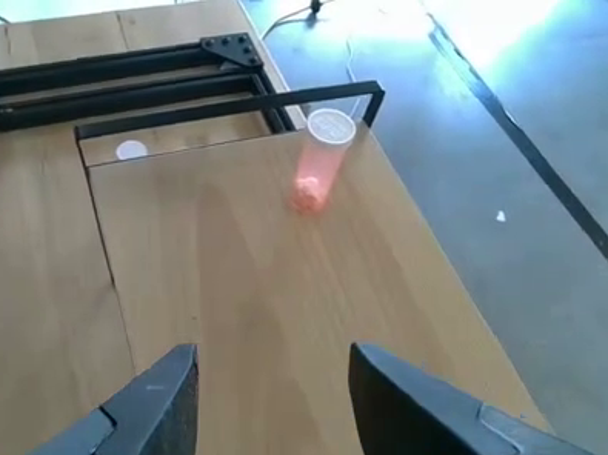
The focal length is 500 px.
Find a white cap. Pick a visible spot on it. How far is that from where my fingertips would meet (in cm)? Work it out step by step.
Where the fingertips would meet: pixel (283, 361), depth ≈ 10.9 cm
White cap: pixel (328, 122), depth ≈ 26.8 cm
Ahead = object depth - fingertip depth = 26.8 - 10.9 = 15.9 cm
Right of the fingertips ≈ 4.0 cm
Down from the fingertips ≈ -10.2 cm
Straight-line distance = sqrt(ahead^2 + right^2 + down^2) = sqrt(15.9^2 + 4.0^2 + (-10.2)^2) = 19.3 cm
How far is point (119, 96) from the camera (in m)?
0.55
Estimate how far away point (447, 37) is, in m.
2.13
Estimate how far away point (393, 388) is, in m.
0.08
